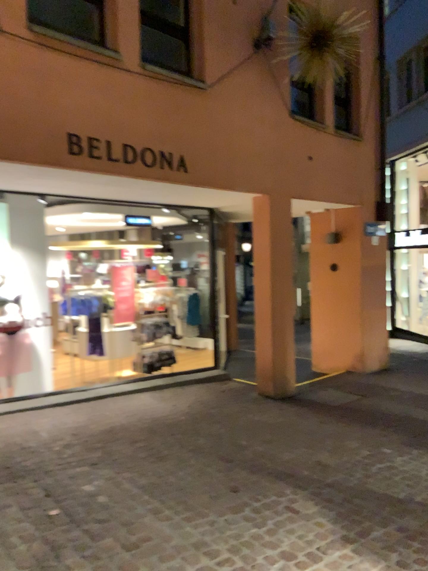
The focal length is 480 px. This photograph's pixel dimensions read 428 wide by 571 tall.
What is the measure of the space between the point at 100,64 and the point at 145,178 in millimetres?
1042

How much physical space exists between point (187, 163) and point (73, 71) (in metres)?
1.38

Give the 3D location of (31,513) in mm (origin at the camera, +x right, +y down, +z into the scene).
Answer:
(-1103, 1416, 2902)

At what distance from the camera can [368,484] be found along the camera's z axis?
11.8 ft

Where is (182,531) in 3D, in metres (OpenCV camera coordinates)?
(-0.18, 1.47, 2.79)

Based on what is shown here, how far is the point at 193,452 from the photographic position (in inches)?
158

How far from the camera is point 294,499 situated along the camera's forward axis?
10.7ft

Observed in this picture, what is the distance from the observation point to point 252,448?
4211 mm

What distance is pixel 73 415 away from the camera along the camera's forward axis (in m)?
4.91

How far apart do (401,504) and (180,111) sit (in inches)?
156

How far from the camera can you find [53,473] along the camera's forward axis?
11.4 ft

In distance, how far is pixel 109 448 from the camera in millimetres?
4016

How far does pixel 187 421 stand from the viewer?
16.0 feet

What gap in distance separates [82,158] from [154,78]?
120 centimetres

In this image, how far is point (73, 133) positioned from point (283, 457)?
10.6 feet

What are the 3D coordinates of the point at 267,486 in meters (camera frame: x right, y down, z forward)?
(0.39, 1.49, 3.45)

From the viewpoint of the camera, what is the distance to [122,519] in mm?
2873
